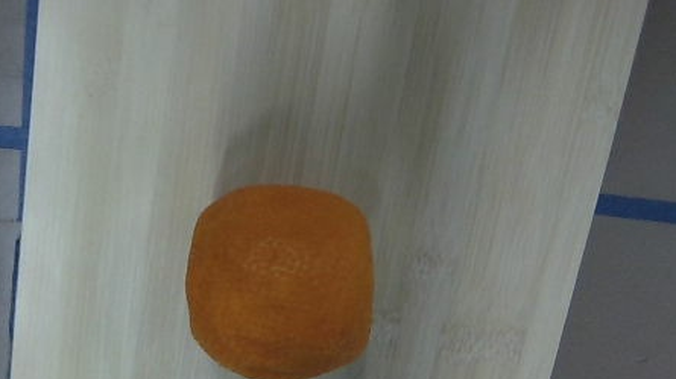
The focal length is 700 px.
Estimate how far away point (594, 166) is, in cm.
27.4
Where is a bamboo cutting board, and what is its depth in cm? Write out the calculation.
Position in the image: (217, 59)
Edges: (26, 208), (571, 286)
Size in pixels = √((571 - 26)² + (286 - 208)²) = 551 px
Real size ≈ 21.8 cm
Distance from the camera = focal length × real size / size in pixels = 700 × 21.8 / 551 = 27.7 cm
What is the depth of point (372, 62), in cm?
25.8
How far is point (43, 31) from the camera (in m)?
0.249
